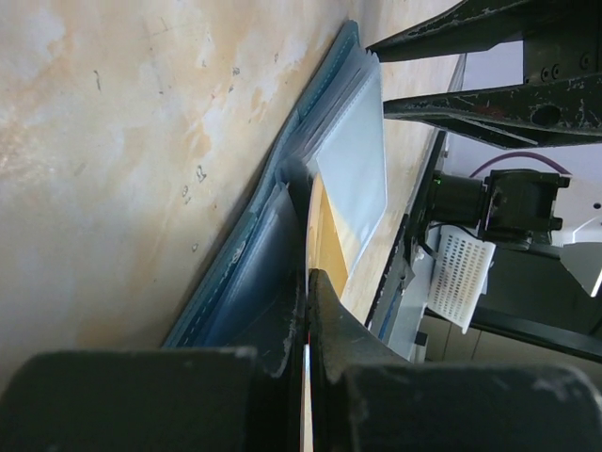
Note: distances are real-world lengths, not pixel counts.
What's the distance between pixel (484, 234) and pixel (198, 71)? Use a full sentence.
Measured in 3D, the distance from pixel (484, 234) to pixel (198, 71) is 17.7 in.

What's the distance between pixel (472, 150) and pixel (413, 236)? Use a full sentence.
Measured in 3D, the distance from pixel (472, 150) to pixel (413, 236) is 13.9 in.

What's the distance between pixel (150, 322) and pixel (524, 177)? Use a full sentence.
Measured in 3D, the distance from pixel (150, 322) to pixel (524, 177) is 17.9 in.

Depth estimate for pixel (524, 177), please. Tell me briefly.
Measured from the camera, pixel (524, 177) is 17.4 in away.

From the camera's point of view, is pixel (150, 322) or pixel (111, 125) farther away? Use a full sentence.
As for pixel (111, 125) and pixel (150, 322), the farther away is pixel (150, 322).

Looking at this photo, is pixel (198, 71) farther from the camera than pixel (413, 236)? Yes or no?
No

